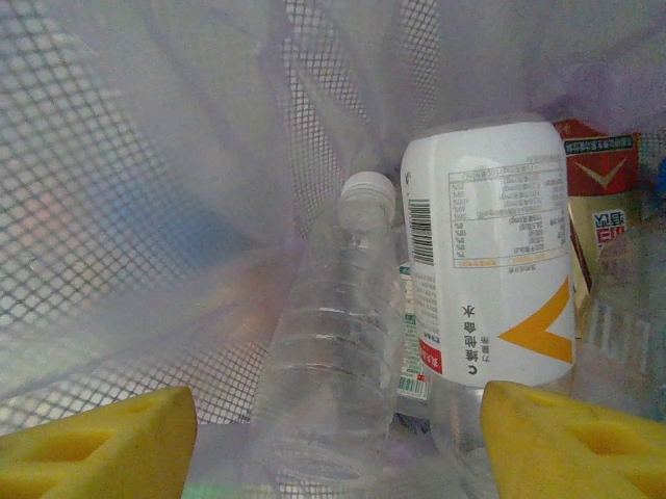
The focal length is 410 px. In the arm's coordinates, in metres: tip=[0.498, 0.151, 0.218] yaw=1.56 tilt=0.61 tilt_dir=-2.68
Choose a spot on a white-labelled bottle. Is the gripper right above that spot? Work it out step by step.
White-labelled bottle: pixel (489, 261)
Going straight down, the gripper lands at: (412, 335)
Offset right in the image ≈ 0.038 m
Offset up in the image ≈ 0.035 m
Image right, in the arm's axes = (cos(yaw), sin(yaw)) = (cos(1.56), sin(1.56)) = (0.011, 1.000)
Image up, in the arm's axes = (-sin(yaw), cos(yaw)) = (-1.000, 0.011)
Move = offset right · image right + offset up · image up = 0.038 · (0.011, 1.000) + 0.035 · (-1.000, 0.011) = (-0.035, 0.038) m
New position = tip + move = (0.498, 0.151) + (-0.035, 0.038) = (0.463, 0.189) m
Distance to move = √((-0.035)² + 0.038²) = 0.052 m
Lined up (within 0.02 m)? 0.052 ≥ 0.02, so no
